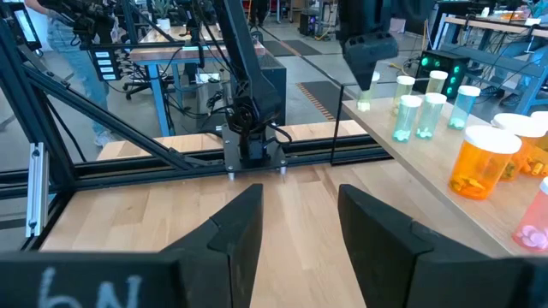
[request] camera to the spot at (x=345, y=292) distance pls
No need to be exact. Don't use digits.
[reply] Thirty-five centimetres
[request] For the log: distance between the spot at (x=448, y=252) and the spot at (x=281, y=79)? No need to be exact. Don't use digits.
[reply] Two hundred twenty-two centimetres
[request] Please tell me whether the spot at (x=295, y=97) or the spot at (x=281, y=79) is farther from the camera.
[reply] The spot at (x=295, y=97)
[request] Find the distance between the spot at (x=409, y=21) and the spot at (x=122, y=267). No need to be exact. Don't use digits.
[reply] Forty-three centimetres
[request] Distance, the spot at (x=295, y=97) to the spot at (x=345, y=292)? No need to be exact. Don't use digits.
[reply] Two hundred ninety-four centimetres
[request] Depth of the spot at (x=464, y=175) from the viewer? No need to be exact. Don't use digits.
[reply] Thirty centimetres
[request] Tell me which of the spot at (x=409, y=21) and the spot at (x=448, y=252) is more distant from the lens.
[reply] The spot at (x=409, y=21)
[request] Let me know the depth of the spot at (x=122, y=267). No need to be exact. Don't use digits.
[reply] Three centimetres
